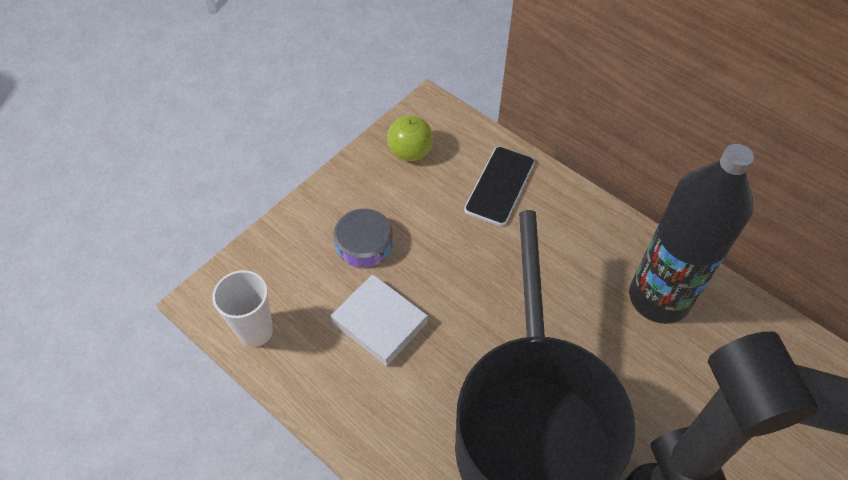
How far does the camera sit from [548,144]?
63.26 inches

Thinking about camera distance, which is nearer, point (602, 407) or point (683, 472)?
point (683, 472)

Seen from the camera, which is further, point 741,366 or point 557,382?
point 557,382

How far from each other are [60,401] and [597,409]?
1241 millimetres

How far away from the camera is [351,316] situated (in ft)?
3.311

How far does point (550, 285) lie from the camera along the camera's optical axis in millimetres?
1064

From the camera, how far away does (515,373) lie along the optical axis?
97.0cm

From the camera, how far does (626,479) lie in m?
0.892

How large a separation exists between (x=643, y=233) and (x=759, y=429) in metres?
0.569

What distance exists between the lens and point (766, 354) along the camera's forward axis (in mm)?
565

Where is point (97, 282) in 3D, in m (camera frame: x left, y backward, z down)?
(0.788, -1.806, 0.103)

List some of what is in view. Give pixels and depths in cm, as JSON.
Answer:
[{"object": "cup", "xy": [242, 301], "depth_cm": 99.7}, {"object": "can", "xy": [363, 237], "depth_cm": 106.5}]

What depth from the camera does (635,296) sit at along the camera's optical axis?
1031 millimetres

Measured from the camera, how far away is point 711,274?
933 mm

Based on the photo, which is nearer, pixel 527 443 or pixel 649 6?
pixel 527 443

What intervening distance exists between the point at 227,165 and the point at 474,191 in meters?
1.057

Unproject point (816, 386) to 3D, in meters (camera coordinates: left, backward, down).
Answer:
(-0.299, -0.570, 0.112)

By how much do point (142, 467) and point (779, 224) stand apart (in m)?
1.336
